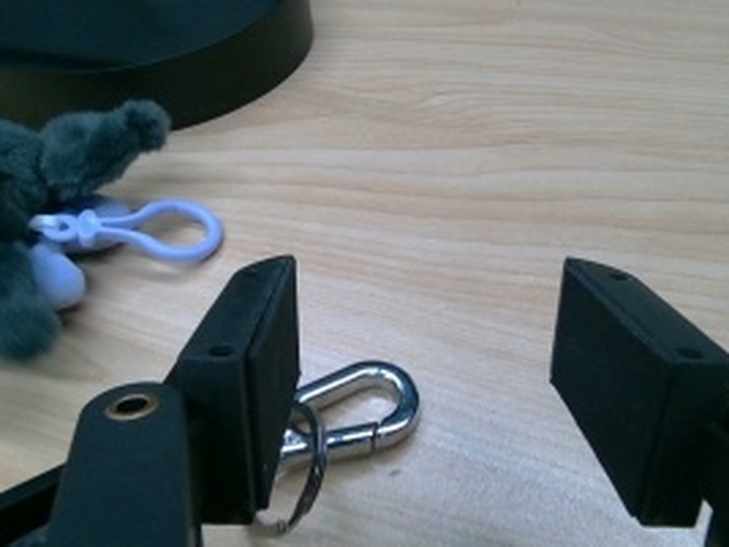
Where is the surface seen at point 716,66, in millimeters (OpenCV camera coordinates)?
(147, -86, 243)

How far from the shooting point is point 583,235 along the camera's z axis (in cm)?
18.3

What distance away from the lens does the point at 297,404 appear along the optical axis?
0.468 feet

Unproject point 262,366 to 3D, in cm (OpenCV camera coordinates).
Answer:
(-1.3, 1.2, 7.8)

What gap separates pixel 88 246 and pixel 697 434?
171 millimetres

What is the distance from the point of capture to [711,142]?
0.683 feet

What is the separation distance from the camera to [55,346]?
6.73 inches

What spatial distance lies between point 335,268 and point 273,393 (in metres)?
0.101

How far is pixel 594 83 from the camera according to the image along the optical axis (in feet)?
0.793

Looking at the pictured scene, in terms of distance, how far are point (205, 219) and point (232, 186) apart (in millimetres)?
23

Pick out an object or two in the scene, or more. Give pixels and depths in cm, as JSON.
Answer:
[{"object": "metal clip", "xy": [354, 417], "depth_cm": 14.7}]

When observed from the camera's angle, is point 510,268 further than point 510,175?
No

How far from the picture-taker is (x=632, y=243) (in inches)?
7.01

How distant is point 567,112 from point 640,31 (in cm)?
7.9

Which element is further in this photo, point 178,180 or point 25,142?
point 178,180

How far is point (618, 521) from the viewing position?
123mm

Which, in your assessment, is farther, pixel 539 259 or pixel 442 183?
pixel 442 183

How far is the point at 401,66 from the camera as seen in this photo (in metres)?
0.265
